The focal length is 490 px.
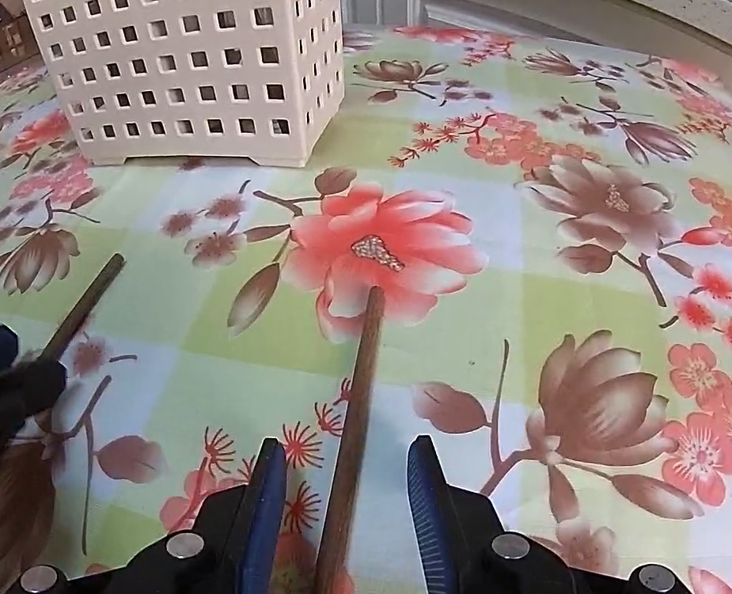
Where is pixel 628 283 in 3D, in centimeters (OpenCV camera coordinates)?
(10.4, -0.7, 17.5)

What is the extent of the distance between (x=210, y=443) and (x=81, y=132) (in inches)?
7.97

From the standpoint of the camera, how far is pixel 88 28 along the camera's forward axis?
0.18 meters

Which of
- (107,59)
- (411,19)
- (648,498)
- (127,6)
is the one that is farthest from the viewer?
(411,19)

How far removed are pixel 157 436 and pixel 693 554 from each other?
0.17 metres

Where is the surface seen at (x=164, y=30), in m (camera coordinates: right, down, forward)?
(-0.087, -0.121, 0.181)

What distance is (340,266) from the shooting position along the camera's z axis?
0.18m

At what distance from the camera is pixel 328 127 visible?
0.26 meters

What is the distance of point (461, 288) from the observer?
17.4 cm

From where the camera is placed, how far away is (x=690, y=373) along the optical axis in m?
0.14

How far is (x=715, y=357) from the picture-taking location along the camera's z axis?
0.15 m

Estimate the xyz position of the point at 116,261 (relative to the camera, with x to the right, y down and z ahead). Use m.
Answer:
(-0.106, -0.017, 0.189)

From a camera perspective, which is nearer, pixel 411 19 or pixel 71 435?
pixel 71 435

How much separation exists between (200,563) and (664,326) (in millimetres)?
171

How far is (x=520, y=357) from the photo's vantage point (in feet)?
0.50

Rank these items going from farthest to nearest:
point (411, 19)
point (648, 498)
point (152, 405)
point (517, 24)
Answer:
point (411, 19) > point (517, 24) > point (152, 405) > point (648, 498)

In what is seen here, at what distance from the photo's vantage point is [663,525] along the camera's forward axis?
0.11 metres

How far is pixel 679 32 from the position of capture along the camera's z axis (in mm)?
341

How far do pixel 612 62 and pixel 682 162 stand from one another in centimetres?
17.0

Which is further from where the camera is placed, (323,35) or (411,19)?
(411,19)

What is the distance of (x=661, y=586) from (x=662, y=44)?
0.49 metres

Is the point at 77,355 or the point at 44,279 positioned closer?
the point at 77,355

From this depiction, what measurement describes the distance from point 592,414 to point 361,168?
151 millimetres
